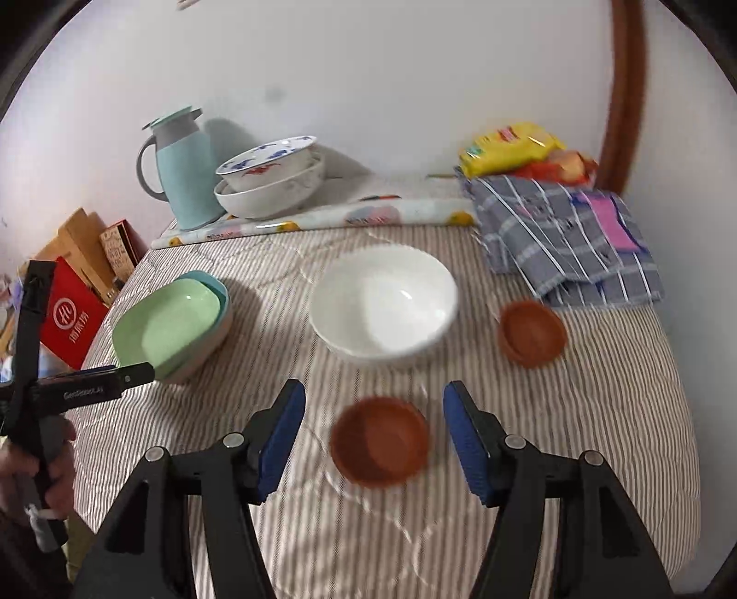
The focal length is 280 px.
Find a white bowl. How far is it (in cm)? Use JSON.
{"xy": [382, 304], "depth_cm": 27.6}
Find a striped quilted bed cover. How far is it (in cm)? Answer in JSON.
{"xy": [331, 537], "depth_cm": 16.3}
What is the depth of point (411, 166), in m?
0.494
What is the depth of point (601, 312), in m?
0.264
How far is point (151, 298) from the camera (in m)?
0.291
